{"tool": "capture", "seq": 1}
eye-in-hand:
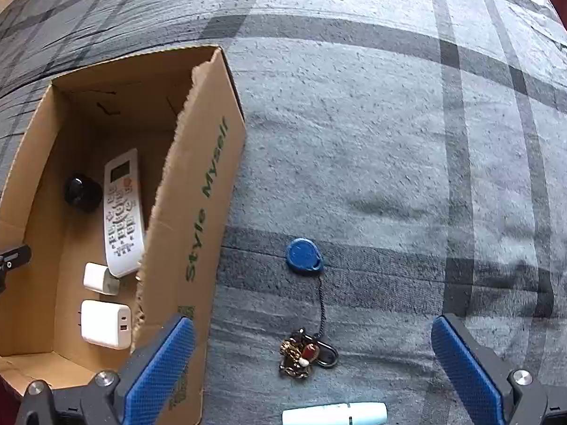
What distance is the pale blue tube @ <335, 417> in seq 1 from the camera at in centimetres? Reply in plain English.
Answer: It's 20 centimetres away.
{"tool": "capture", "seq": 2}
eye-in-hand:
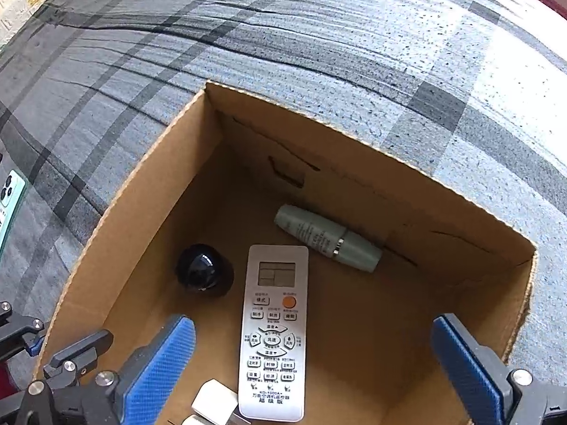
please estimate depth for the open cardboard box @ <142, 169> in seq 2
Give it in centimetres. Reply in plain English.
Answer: Estimated at 14 centimetres.
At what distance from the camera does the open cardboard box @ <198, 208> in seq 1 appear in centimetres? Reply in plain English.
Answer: Roughly 19 centimetres from the viewpoint.
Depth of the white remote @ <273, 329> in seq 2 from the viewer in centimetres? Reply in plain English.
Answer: I'd estimate 20 centimetres.
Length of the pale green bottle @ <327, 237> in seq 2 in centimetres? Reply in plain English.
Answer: 9 centimetres or so.
